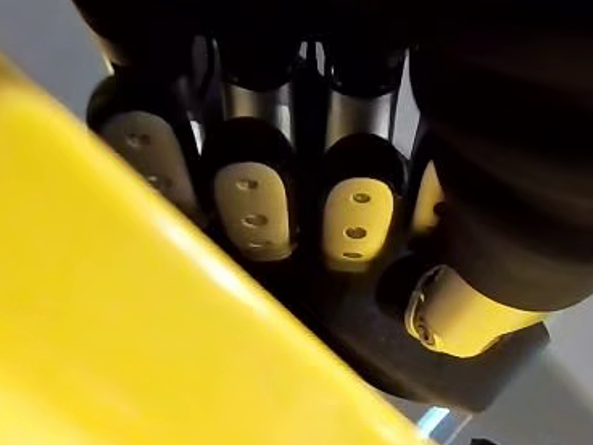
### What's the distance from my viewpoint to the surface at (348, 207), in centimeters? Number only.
12.3

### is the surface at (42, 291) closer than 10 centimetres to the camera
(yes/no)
yes

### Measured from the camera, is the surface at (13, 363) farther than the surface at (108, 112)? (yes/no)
no

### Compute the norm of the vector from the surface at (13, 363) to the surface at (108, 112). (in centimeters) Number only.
6.0

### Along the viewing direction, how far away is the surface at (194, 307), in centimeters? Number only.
7.9

